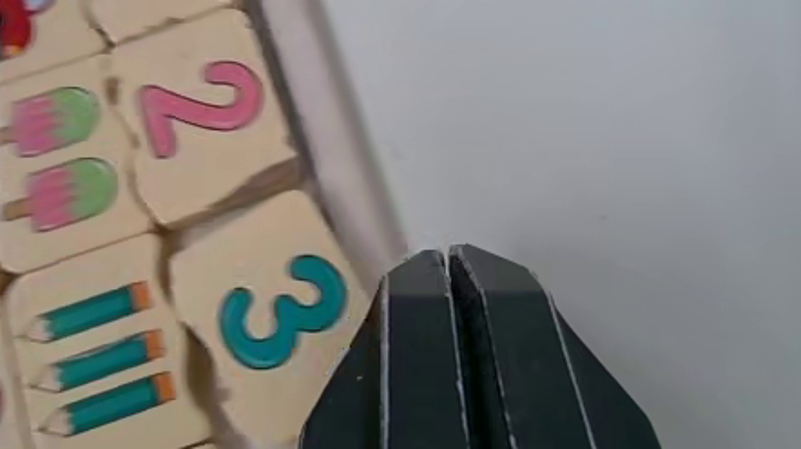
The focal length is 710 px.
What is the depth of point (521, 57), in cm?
13.9
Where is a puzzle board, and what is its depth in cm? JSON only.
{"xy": [98, 232], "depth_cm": 12.5}
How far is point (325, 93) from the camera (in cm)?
13.4
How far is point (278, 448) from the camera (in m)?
0.115
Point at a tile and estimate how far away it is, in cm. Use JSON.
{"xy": [98, 341], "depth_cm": 12.0}
